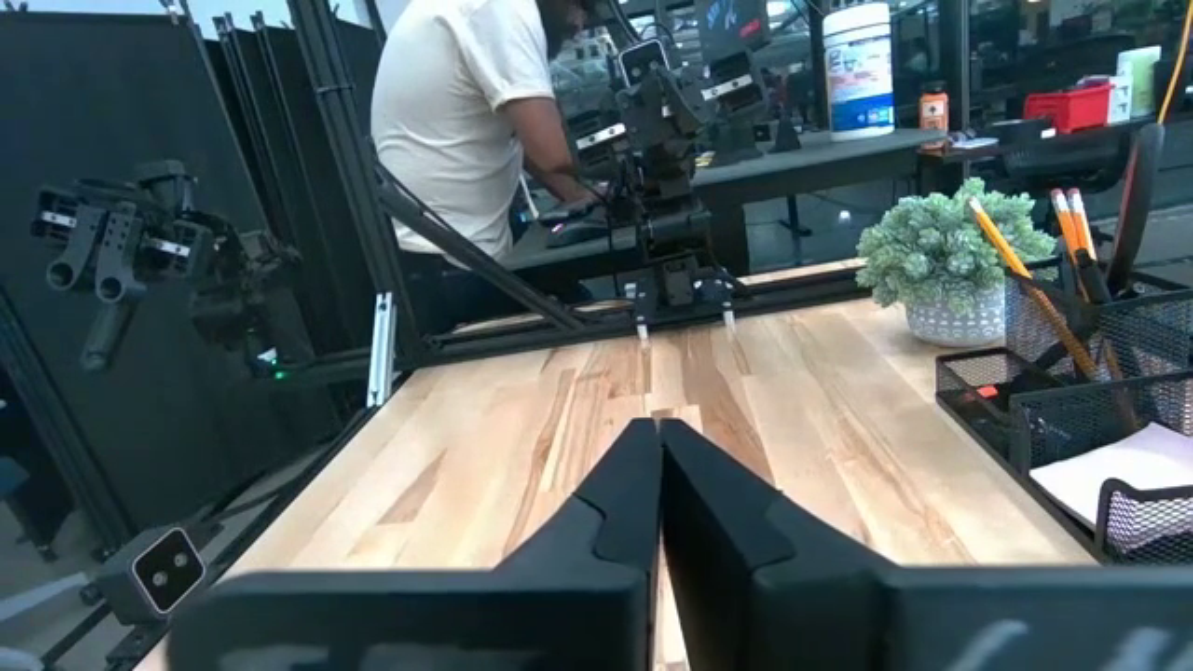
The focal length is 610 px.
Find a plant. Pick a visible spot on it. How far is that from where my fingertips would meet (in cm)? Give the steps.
Where the fingertips would meet: at (665, 441), depth ≈ 10.9 cm
Plant: at (934, 261), depth ≈ 50.3 cm
Ahead = object depth − fingertip depth = 50.3 − 10.9 = 39.4 cm
Right of the fingertips ≈ 26.3 cm
Down from the fingertips ≈ -8.2 cm
Total distance = √(ahead² + right² + down²) = √(39.4² + 26.3² + (-8.2)²) = 48.1 cm
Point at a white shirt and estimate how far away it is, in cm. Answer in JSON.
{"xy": [491, 36], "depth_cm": 104.1}
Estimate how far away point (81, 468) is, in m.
1.796
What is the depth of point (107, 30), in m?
1.940
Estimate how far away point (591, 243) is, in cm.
108.3
